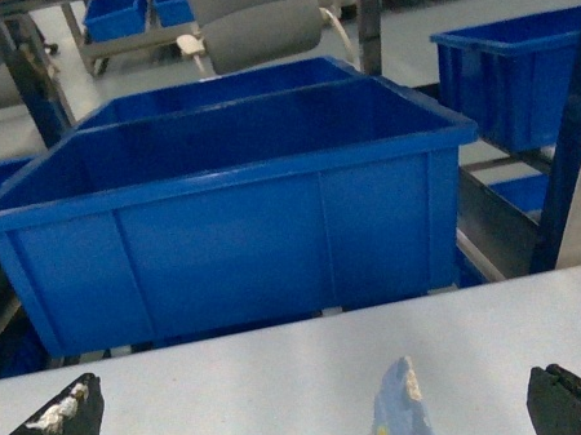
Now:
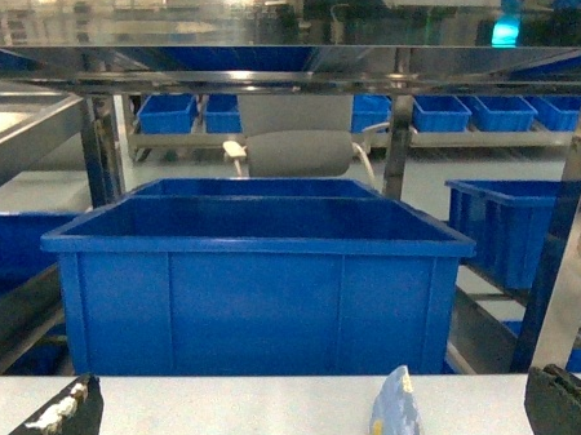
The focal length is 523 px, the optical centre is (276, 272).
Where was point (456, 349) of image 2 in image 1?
[467, 237]
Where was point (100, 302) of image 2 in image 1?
[51, 279]
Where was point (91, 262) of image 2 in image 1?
[28, 239]
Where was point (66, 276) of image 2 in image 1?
[4, 260]
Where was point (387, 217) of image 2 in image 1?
[369, 102]
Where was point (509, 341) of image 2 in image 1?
[530, 230]
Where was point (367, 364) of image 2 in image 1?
[369, 286]
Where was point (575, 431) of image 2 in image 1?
on the gripper
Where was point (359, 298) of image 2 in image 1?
[347, 216]
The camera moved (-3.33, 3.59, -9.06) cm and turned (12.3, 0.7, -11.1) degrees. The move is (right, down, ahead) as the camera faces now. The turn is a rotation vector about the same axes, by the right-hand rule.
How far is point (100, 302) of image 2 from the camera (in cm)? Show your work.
Match in image 1: (51, 279)
Lens distortion: small
Without the rotation = (51, 279) rotated by (-12.3, -0.7, 11.1) degrees = (31, 347)
Disparity in x = 31 - 100 = -69 px
Pixels from centre = 31 - 276 = -245 px
Depth = (focal length * move right - pixels from centre * move ahead) / disparity = (523 * (-3.33) - (-245) * (-9.06)) / (-69) = (-1741.59 - 2219.7) / (-69) = -3961.29 / (-69) = 57.4 cm
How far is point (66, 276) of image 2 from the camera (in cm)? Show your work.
Match in image 1: (4, 260)
Lens distortion: small
Without the rotation = (4, 260) rotated by (-12.3, -0.7, 11.1) degrees = (-10, 319)
Disparity in x = -10 - 66 = -76 px
Pixels from centre = -10 - 276 = -286 px
Depth = (focal length * move right - pixels from centre * move ahead) / disparity = (523 * (-3.33) - (-286) * (-9.06)) / (-76) = (-1741.59 - 2591.16) / (-76) = -4332.75 / (-76) = 57.0 cm
